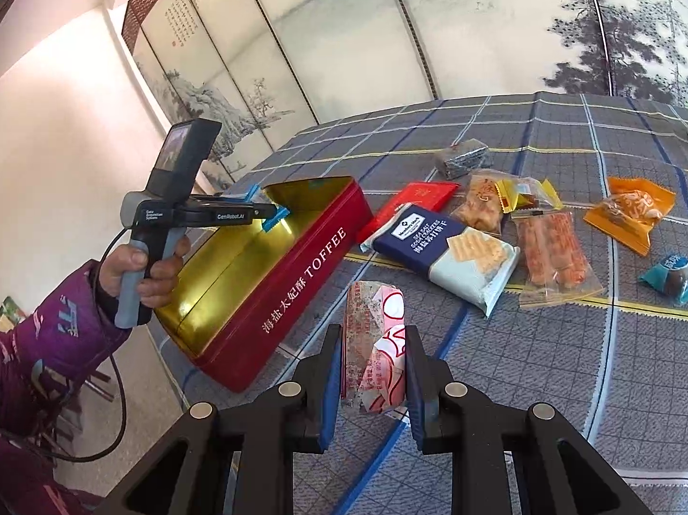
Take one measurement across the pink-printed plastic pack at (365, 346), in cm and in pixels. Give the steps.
Real size: about 2.4 cm
Endpoints: (342, 346), (405, 348)
Apparent size = sqrt((405 - 342)^2 + (348 - 346)^2) = 63 px
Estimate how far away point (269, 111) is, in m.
1.17
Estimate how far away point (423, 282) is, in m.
0.23
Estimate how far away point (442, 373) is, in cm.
8.6
